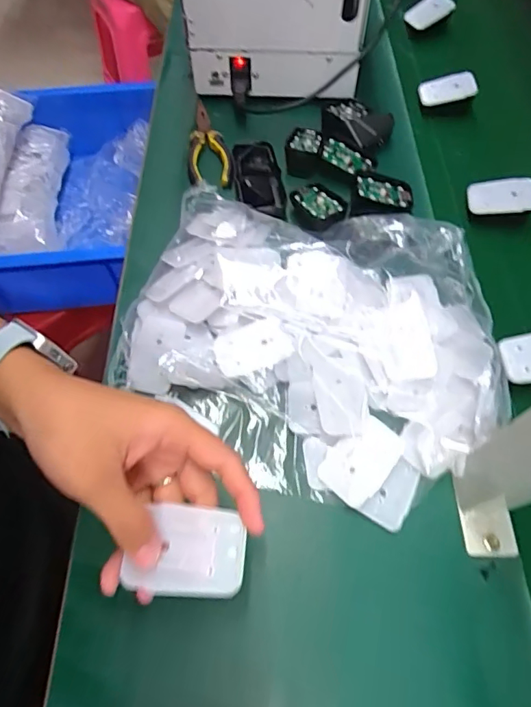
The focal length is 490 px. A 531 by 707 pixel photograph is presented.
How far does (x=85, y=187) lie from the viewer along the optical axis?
873 mm

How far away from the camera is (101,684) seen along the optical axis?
0.368 m

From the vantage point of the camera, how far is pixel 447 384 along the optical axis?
1.387ft

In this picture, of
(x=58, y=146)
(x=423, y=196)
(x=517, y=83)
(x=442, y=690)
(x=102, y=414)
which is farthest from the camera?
(x=517, y=83)

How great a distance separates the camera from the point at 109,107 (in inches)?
32.67

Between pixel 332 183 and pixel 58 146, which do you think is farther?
pixel 58 146

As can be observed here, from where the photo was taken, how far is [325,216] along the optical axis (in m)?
0.499

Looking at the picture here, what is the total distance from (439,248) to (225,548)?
35.1cm

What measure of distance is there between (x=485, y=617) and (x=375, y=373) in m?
0.191

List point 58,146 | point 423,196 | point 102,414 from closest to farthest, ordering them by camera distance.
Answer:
point 102,414
point 423,196
point 58,146

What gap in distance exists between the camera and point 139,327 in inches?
18.36

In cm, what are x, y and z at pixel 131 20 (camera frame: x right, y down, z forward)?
(-37.2, -92.5, 123.7)

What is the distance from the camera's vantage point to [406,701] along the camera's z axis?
0.372m

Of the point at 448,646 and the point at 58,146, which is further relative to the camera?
the point at 58,146

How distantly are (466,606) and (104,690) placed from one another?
0.265 m

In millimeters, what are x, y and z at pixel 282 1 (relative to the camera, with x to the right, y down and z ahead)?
(19, -399, 502)

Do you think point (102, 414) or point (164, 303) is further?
point (164, 303)

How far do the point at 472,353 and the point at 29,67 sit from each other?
7.390ft

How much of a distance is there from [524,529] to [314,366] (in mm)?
208

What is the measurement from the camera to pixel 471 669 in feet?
1.223

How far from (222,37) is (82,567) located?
56.8cm

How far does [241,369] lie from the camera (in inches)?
17.50

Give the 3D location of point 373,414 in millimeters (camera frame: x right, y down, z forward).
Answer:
(93, 49, 432)
